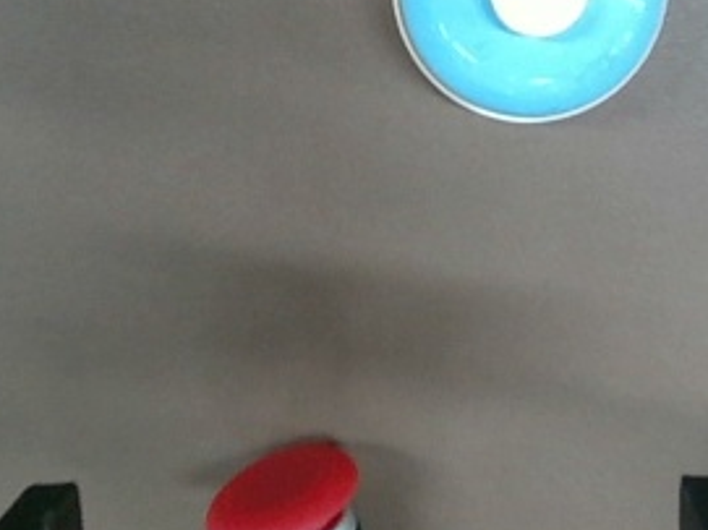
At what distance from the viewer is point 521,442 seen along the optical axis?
26.7 cm

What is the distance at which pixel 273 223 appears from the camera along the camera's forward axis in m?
0.257

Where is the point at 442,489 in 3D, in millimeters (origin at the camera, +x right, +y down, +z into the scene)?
(24, 58, 273)

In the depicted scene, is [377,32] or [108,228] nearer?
[377,32]

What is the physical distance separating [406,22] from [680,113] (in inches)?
2.92

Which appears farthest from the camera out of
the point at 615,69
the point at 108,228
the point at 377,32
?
the point at 108,228

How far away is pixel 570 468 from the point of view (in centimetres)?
26.8

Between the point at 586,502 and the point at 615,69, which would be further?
the point at 586,502

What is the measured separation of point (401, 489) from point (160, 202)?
9.7cm

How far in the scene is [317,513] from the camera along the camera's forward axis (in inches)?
9.67

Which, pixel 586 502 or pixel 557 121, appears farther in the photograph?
pixel 586 502

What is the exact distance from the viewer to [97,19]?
0.813 feet

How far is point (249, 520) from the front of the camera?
25.0 centimetres

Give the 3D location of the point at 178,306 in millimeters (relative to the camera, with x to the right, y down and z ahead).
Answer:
(-44, 10, 266)

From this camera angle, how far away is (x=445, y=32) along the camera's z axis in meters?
0.209

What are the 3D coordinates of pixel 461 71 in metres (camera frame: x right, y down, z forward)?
(0.023, -0.042, 0.214)

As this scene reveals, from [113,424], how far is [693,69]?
0.569ft

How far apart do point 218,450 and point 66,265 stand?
62 millimetres

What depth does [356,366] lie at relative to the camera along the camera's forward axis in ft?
0.871

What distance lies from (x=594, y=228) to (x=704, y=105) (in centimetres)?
4.1

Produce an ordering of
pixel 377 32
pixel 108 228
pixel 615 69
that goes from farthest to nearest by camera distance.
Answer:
pixel 108 228 → pixel 377 32 → pixel 615 69

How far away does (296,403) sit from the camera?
0.270 meters
